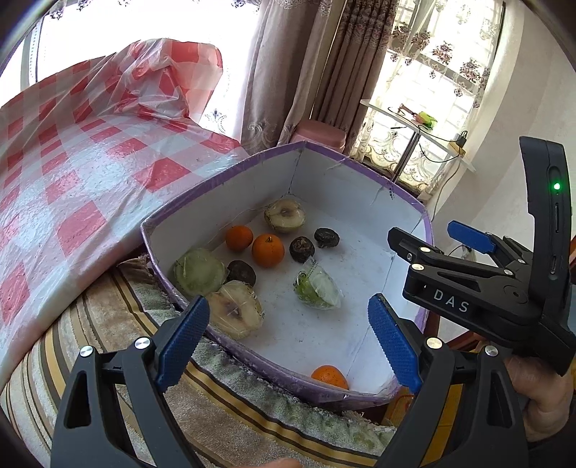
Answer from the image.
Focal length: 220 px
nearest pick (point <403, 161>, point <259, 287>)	point <259, 287>
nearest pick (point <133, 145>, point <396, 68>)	point <133, 145>
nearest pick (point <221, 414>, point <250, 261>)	point <221, 414>
